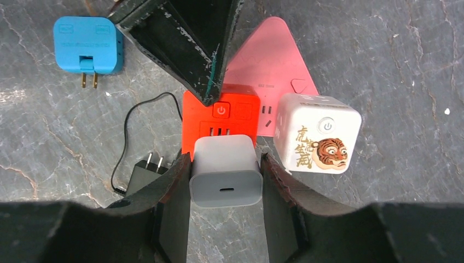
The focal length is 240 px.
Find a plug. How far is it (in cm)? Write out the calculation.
Location: (87, 36)
Opposite edges: (54, 52), (122, 52)
Apparent span = 122 − 54 = 68 px
Actual span ≈ 6.8 cm
Depth = focal length × actual span / apparent span = 240 × 6.8 / 68 = 24.0 cm
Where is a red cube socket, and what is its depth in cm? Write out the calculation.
Location: (229, 118)
Opposite edges: (183, 121), (257, 121)
Apparent span = 257 − 183 = 74 px
Actual span ≈ 5.7 cm
Depth = focal length × actual span / apparent span = 240 × 5.7 / 74 = 18.5 cm
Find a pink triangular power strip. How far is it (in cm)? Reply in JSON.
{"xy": [266, 67], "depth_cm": 22.4}
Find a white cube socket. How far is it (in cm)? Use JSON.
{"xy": [318, 125], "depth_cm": 18.4}
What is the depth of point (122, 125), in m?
0.27
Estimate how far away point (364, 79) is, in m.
0.27
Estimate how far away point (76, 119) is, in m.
0.27
